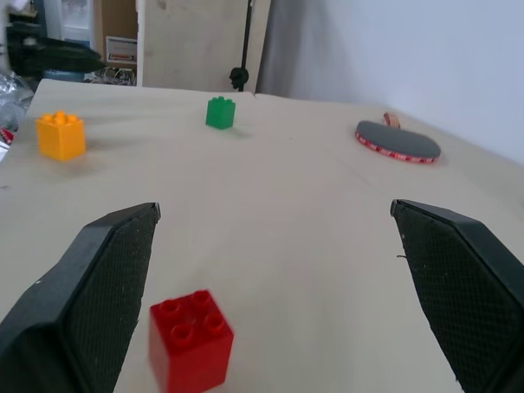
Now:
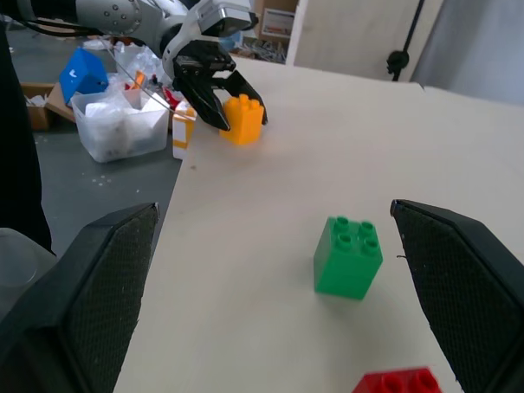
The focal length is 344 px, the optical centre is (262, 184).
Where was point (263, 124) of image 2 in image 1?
[87, 137]
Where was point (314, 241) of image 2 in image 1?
hidden
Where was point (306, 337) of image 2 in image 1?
hidden
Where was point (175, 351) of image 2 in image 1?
out of view
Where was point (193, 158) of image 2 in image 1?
[5, 178]
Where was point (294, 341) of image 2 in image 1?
hidden
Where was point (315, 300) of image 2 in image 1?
hidden
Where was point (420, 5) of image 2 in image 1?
[247, 27]
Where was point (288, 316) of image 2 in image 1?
hidden
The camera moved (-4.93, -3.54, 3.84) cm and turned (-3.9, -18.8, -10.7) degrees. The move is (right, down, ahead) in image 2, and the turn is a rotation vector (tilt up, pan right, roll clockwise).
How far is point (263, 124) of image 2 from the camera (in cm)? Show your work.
Same point in image 1: (87, 137)
Lens distortion: small
With the camera's turn undone = (87, 137) rotated by (3.9, 18.8, 10.7) degrees = (223, 99)
Disparity in x = 223 - 263 = -40 px
Pixels from centre = 223 - 262 = -39 px
Depth = (focal length · move right - pixels from centre · move ahead) / disparity = (344 · (-4.93) - (-39) · 3.84) / (-40) = (-1695.92 - (-149.76)) / (-40) = -1546.16 / (-40) = 38.7 cm
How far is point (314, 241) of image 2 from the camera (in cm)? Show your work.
Same point in image 1: hidden, so can't triangulate
Depth ≈ 25.3 cm
